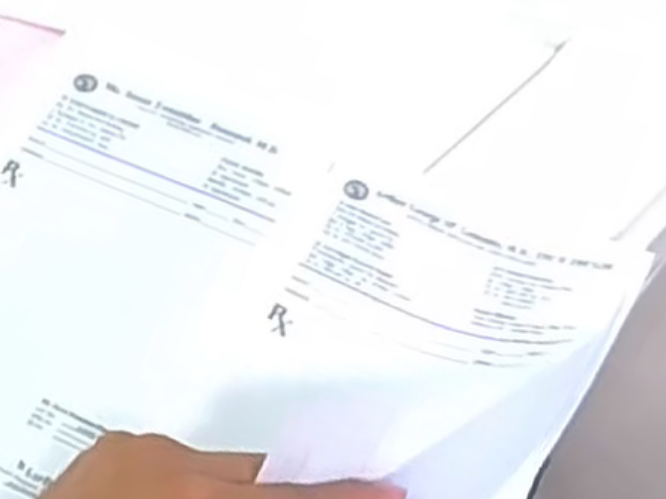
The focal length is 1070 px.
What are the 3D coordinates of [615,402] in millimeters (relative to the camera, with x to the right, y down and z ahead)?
(236, 129, 915)

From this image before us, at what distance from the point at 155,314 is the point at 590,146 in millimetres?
223

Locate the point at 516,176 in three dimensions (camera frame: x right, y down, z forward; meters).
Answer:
(0.082, -0.032, 0.502)

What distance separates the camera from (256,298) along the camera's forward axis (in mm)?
439

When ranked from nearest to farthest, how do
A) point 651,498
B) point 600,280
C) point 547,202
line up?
1. point 600,280
2. point 547,202
3. point 651,498

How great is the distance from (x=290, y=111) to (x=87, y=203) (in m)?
0.106

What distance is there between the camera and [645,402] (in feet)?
2.943

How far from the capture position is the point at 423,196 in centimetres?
48.3

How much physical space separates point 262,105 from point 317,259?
90 mm

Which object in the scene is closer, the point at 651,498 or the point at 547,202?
the point at 547,202

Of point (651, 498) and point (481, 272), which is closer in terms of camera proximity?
point (481, 272)

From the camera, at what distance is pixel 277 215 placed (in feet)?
1.523

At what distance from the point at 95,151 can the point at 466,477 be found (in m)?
0.226

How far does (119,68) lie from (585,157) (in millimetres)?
220

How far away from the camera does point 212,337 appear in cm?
42.6

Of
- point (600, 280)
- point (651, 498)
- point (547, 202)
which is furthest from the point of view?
point (651, 498)

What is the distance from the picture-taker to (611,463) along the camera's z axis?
97.3 cm

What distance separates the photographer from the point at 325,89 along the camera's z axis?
20.51 inches

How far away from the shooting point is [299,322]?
43.5 cm

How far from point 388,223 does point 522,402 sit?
0.115 meters

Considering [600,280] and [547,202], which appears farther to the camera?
[547,202]

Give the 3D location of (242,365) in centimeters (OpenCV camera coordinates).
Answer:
(-3.6, 4.6, 41.9)

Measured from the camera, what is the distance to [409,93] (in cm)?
52.7
